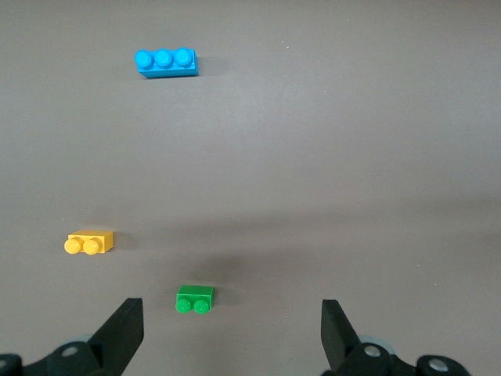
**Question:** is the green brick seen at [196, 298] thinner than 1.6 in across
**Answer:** Nope

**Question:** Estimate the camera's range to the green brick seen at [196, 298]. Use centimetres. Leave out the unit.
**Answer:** 54.2

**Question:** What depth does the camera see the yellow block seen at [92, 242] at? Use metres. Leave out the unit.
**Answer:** 0.515

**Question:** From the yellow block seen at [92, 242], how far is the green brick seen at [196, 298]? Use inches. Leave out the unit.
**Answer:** 8.0

